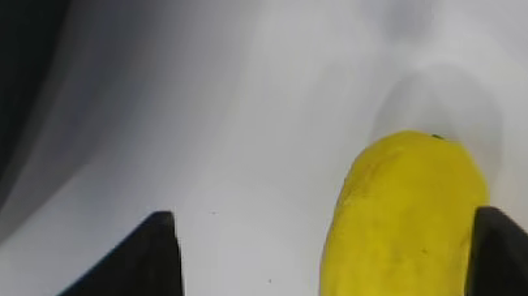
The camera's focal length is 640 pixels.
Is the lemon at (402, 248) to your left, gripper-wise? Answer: Nope
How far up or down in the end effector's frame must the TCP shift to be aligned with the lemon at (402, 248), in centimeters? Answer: 2.9 cm down
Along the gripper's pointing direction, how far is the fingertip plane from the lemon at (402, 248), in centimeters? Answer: Approximately 4.1 cm
